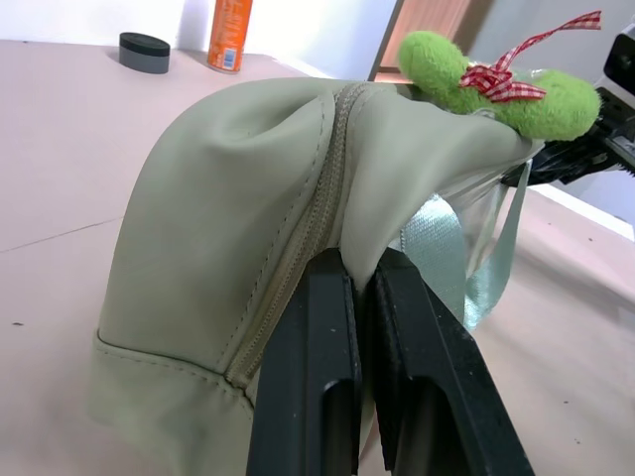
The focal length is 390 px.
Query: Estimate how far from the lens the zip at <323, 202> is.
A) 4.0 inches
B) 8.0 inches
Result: A) 4.0 inches
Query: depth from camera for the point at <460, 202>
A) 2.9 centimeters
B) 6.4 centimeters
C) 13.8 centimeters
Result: C) 13.8 centimeters
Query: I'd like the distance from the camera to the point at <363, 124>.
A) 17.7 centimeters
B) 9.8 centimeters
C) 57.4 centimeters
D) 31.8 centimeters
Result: B) 9.8 centimeters
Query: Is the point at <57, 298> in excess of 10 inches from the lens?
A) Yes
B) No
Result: B) No
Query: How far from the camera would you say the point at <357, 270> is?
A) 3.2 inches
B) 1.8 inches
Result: A) 3.2 inches
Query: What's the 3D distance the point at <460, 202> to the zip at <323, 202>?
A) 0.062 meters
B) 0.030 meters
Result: A) 0.062 meters
